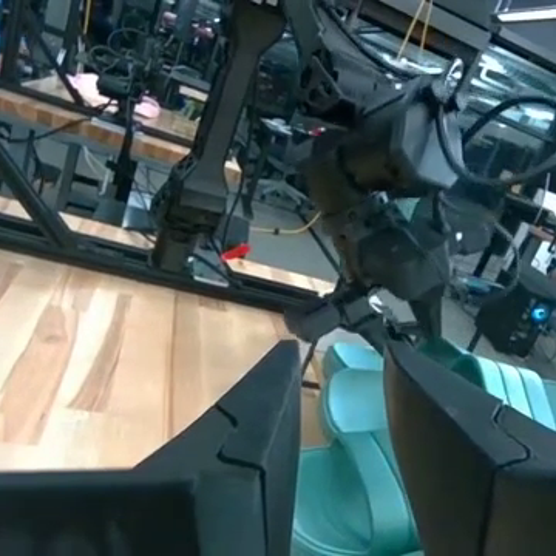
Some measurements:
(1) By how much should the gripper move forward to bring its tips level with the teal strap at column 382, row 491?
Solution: Still 15.1 cm.
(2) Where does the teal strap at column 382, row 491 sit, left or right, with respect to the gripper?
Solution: Right.
